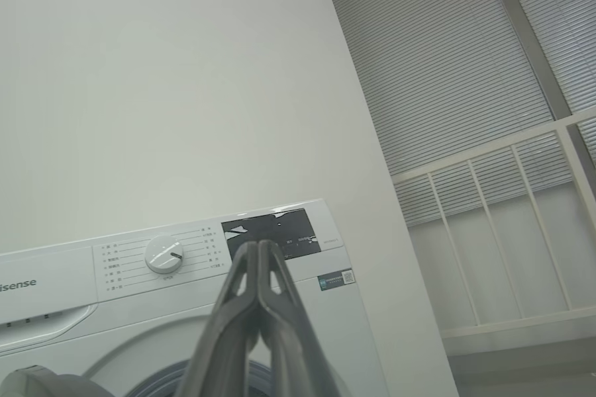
Operator: For a two-finger grasp, how wide is the control dial?
Robot: Approximately 2.2 in.
Operator: If I'm looking through this camera, how far away is the control dial?
Robot: Approximately 18.9 in.
